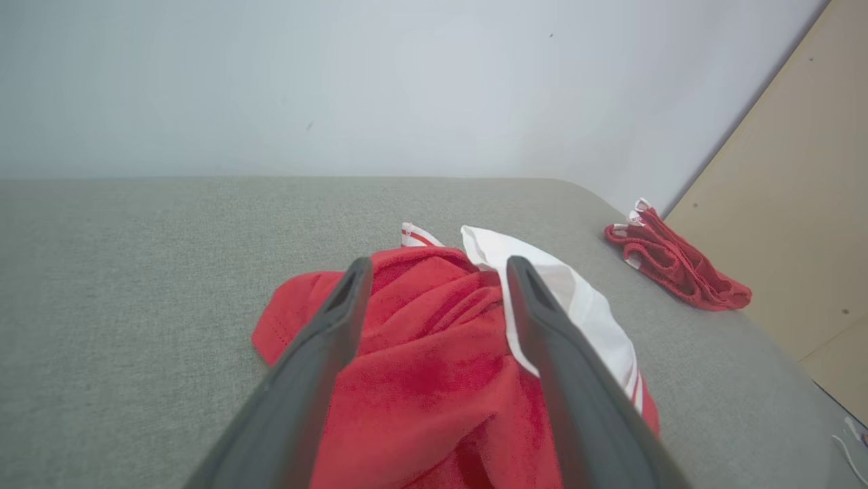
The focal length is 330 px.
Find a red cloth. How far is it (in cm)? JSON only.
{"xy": [676, 265], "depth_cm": 35.7}
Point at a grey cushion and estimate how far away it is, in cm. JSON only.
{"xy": [146, 262], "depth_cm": 21.1}
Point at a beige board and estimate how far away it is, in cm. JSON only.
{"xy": [770, 212], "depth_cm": 89.7}
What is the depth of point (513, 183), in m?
0.500
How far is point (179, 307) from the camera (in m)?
0.194
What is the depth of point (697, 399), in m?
0.274
